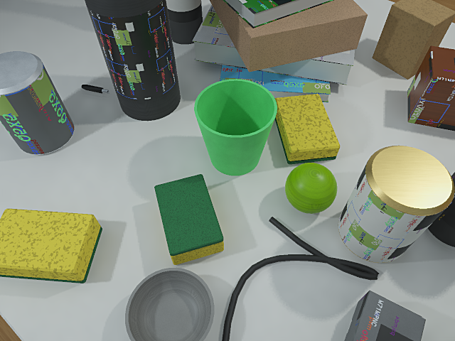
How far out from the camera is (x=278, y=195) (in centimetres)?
43.0

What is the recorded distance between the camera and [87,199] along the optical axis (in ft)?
1.404

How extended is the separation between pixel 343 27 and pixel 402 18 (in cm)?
10.1

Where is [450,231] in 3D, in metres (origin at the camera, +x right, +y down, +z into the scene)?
(0.229, 0.063, 0.369)

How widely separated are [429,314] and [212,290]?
0.211 meters

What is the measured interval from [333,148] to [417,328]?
0.212 m

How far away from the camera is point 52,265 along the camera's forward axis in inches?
13.65

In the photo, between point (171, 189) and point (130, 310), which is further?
point (171, 189)

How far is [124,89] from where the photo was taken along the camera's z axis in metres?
0.461

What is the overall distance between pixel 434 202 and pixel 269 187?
184 mm

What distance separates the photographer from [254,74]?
0.535m

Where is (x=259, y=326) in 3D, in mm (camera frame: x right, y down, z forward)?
(30, 149, 343)

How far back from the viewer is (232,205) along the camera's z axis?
1.383 feet

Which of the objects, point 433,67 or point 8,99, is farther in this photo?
point 433,67

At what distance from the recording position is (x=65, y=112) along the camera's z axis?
0.464 meters

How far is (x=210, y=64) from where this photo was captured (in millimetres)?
575

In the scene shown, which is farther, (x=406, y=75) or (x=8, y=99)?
(x=406, y=75)
